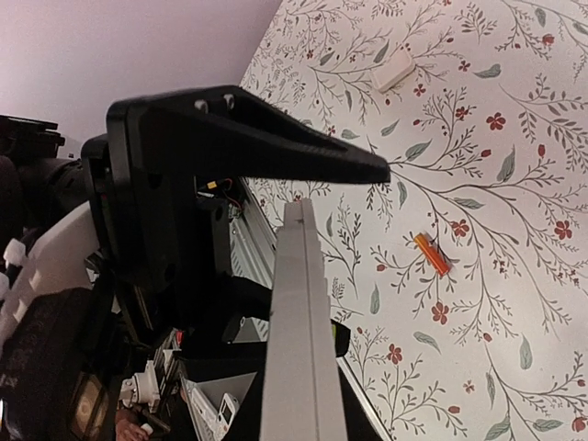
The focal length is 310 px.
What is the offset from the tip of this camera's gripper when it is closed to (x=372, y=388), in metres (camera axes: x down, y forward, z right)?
(0.118, 0.187, 0.077)

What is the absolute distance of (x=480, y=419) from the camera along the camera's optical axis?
18.7 centimetres

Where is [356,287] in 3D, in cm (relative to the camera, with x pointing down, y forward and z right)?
(7.1, 32.1, 6.5)

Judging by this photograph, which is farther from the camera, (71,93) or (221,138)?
(71,93)

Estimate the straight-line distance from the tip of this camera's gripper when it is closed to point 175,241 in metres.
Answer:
0.07

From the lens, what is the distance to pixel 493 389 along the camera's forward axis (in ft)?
0.61

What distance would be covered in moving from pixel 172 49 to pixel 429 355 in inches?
28.59

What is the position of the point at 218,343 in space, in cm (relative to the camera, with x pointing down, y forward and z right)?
(5.8, 13.7, -3.6)

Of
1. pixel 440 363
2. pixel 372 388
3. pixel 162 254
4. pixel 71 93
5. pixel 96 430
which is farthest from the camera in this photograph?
pixel 71 93

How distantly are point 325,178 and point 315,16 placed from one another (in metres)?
0.49

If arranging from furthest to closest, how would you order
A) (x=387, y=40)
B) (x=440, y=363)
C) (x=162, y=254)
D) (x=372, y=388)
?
(x=387, y=40) → (x=372, y=388) → (x=440, y=363) → (x=162, y=254)

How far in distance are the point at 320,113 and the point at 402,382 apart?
1.123 ft

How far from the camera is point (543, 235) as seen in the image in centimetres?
17.9

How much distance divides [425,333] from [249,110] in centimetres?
23.4

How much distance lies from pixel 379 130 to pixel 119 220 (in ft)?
0.95

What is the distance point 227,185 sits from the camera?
0.58 metres

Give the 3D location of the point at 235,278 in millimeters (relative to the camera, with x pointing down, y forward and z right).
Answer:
(35, 179, -35)

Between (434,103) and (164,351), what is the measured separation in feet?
2.98

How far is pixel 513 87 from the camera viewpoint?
0.668ft

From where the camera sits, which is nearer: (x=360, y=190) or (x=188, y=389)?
(x=360, y=190)

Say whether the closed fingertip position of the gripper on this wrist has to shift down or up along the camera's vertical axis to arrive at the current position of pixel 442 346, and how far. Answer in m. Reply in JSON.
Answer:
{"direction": "down", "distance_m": 0.055}

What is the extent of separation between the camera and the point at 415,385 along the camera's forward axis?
0.24 metres

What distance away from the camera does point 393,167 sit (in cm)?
30.3

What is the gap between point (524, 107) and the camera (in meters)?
0.20

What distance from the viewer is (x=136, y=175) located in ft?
0.30

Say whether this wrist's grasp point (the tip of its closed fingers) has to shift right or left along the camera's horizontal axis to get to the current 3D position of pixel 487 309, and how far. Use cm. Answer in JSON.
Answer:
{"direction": "right", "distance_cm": 14.8}
